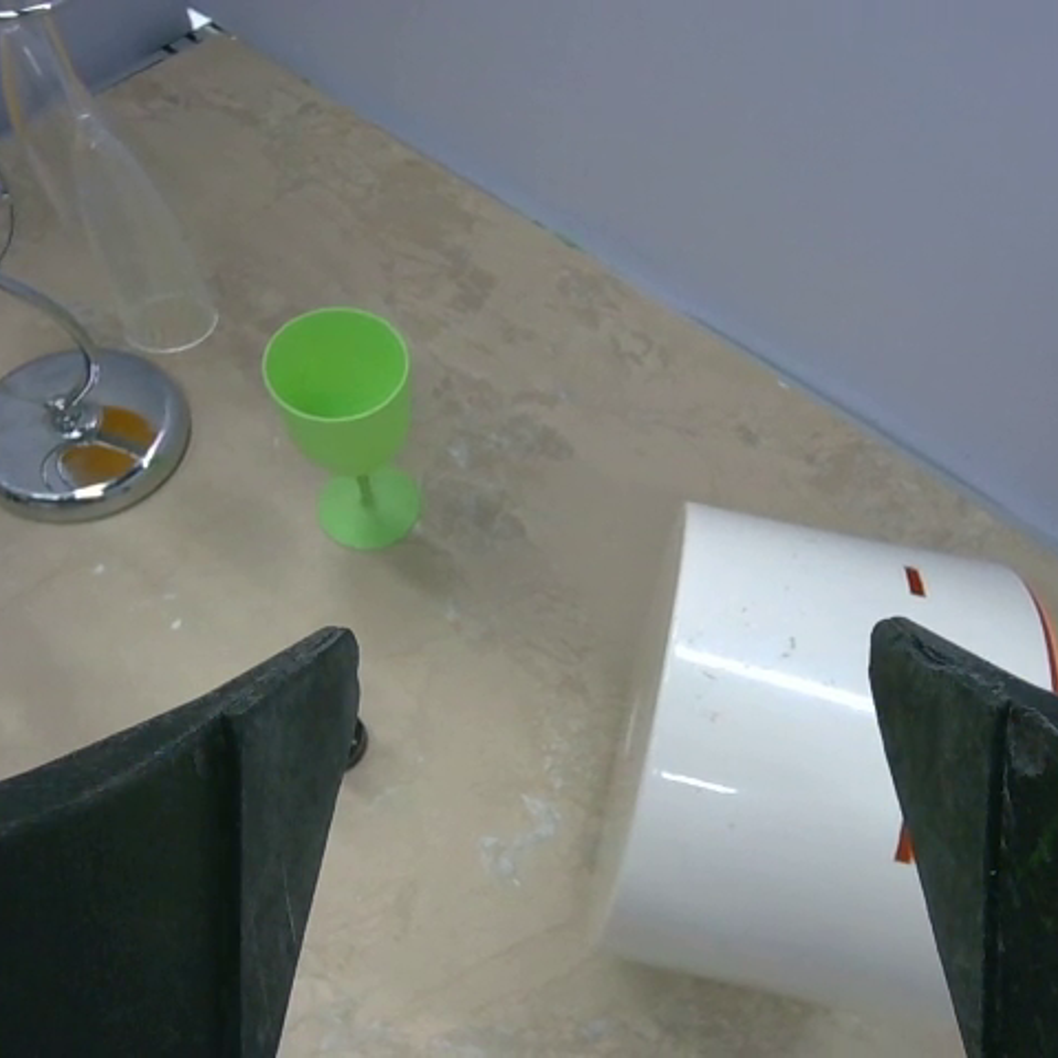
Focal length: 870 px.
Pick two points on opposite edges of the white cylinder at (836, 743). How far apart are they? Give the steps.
Actual span: about 20.9 cm
Edges: (778, 992), (883, 544)
Span in the image = sqrt((883 - 778)^2 + (992 - 544)^2) = 460 px
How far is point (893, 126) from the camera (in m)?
0.581
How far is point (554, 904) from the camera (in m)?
0.534
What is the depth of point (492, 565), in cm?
64.0
